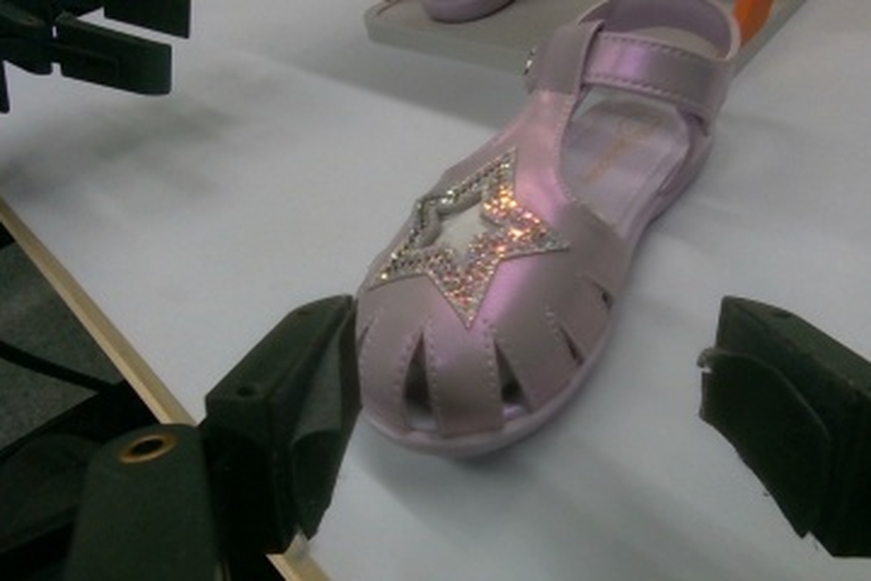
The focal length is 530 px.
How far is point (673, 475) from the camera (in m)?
0.132
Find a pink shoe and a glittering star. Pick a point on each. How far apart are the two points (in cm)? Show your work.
Pink shoe: pixel (492, 291), depth ≈ 12.3 cm
Glittering star: pixel (514, 236), depth ≈ 12.9 cm
Offset across the image ≈ 1.5 cm
Depth offset = 12.9 - 12.3 = 0.6 cm
Total distance = √(offset across the image² + depth offset²) = √(1.5² + 0.6²) = 1.6 cm
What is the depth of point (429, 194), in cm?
14.7
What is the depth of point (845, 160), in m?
0.200
